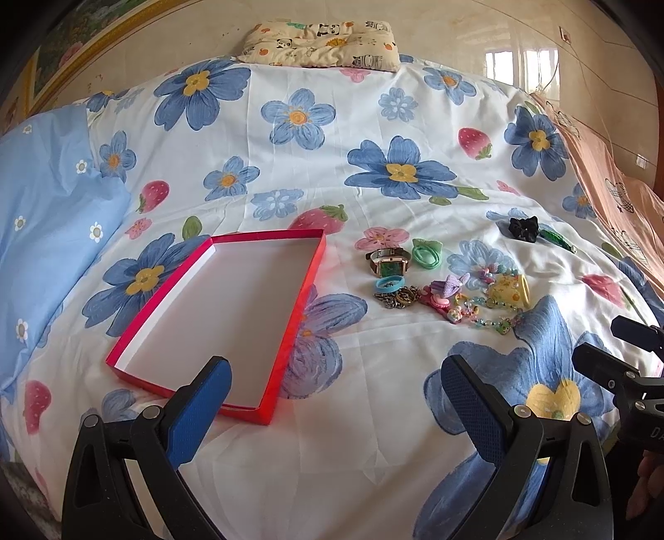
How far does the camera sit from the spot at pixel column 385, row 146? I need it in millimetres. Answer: 593
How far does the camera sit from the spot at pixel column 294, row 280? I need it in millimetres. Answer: 329
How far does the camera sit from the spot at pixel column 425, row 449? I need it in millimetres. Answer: 136
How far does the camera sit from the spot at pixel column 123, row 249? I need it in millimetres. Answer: 435
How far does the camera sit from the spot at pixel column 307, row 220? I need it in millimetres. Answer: 467
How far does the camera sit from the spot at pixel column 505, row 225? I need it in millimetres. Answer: 386
